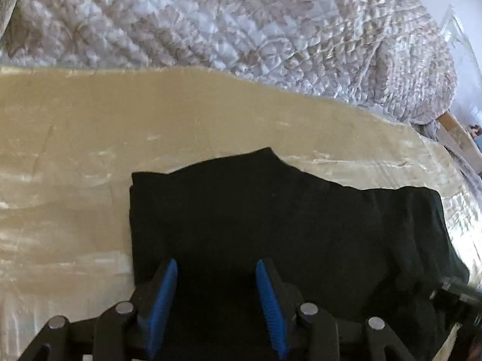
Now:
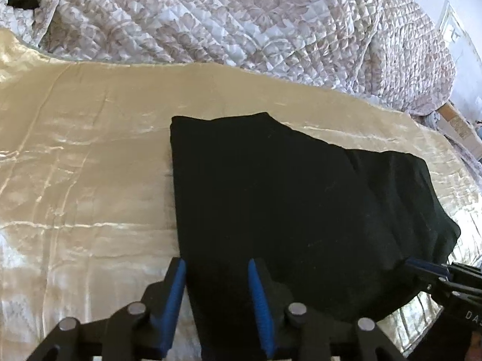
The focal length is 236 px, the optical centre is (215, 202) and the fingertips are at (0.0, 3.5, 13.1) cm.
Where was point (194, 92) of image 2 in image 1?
[170, 112]
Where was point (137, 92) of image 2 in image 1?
[95, 114]
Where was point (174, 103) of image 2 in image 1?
[142, 132]
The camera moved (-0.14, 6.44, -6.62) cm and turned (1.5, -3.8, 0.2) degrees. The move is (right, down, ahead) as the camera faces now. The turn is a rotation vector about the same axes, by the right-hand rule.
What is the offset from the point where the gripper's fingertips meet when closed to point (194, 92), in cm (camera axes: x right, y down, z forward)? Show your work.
In image 1: (170, 112)
Lens distortion: too large to triangulate
Estimated depth ≈ 29.4 cm
Right of the camera ≈ -2.8 cm
Down from the camera ≈ -14.9 cm
Offset = (right, down, depth) - fingertips = (-2.8, -14.9, 29.4) - (0.0, 3.5, 13.1) = (-2.8, -18.4, 16.3) cm
Between the fingers? no
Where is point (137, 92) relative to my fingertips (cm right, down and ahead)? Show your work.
In image 1: (95, 114)
Lens distortion: too large to triangulate
Estimated depth ≈ 27.3 cm
Right of the camera ≈ -10.2 cm
Down from the camera ≈ -14.3 cm
Offset = (right, down, depth) - fingertips = (-10.2, -14.3, 27.3) - (0.0, 3.5, 13.1) = (-10.2, -17.8, 14.2) cm
Between the fingers? no
